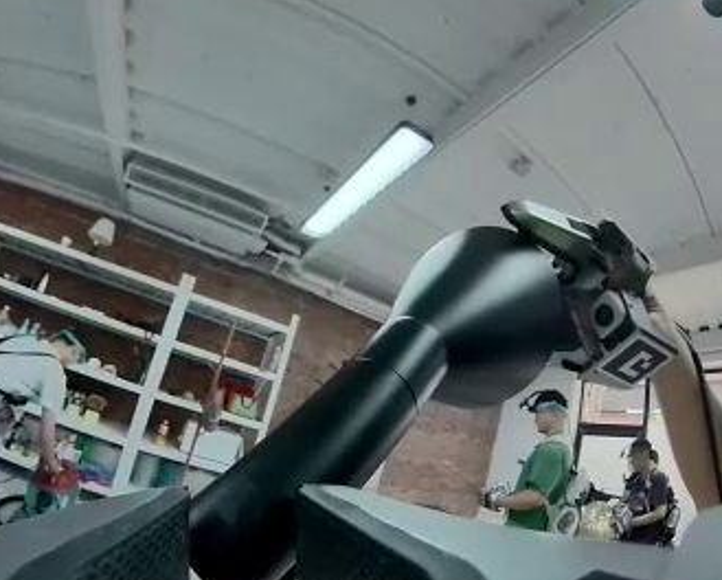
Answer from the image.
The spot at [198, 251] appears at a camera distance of 3015 mm.
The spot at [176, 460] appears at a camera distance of 1961 mm.
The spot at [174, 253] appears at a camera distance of 2868 mm.
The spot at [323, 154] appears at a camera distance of 2225 mm.
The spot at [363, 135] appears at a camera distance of 2035 mm.
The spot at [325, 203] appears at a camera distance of 2093 mm.
